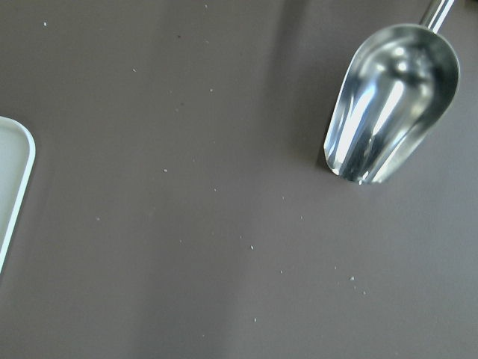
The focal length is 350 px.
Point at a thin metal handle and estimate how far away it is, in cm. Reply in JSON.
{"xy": [432, 20], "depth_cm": 31.1}
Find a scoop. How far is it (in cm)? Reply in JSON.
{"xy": [400, 82], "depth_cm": 33.0}
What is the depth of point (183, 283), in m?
0.347
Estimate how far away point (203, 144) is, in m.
0.358
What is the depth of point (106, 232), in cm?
35.5
